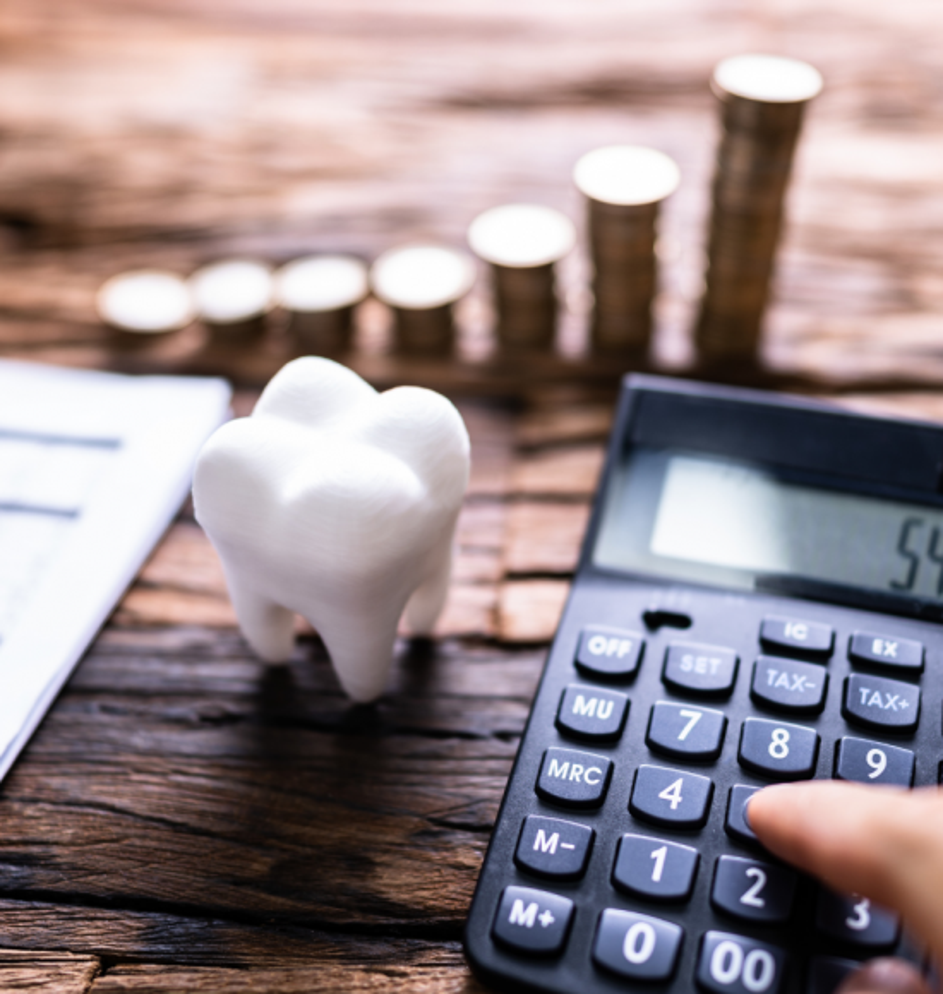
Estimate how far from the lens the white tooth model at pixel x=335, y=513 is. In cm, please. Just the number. 23.2
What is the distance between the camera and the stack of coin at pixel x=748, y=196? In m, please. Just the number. 0.306
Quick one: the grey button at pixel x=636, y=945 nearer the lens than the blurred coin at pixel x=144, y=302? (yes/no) Yes
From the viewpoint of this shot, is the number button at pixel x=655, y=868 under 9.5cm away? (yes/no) No
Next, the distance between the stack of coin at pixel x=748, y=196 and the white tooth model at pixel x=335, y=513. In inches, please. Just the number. 4.9
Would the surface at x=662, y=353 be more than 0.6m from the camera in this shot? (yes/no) No
